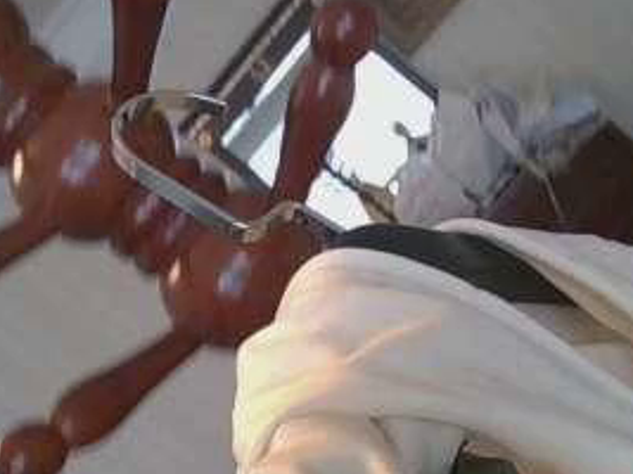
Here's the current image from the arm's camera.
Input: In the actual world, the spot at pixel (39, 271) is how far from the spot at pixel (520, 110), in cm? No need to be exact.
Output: It's about 180 centimeters.
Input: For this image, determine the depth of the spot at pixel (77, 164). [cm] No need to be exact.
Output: About 44 centimeters from the camera.
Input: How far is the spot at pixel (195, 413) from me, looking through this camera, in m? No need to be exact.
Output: It's 3.51 meters away.
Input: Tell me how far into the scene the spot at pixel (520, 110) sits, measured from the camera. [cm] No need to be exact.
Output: Roughly 303 centimeters.
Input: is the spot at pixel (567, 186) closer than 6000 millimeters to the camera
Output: Yes.
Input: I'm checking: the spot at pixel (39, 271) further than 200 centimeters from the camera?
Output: Yes.
